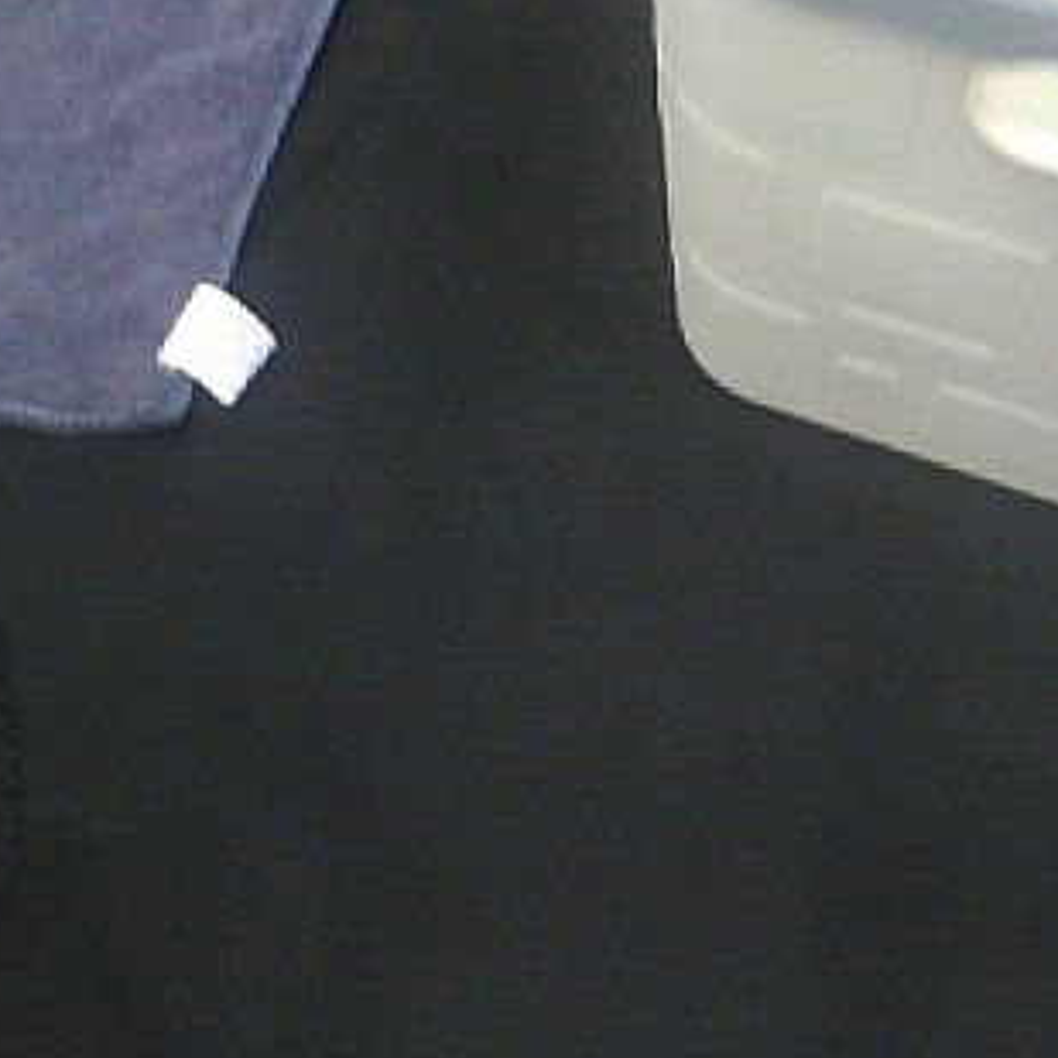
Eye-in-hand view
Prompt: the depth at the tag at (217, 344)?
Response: approx. 467 millimetres

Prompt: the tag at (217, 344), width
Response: approx. 26 millimetres

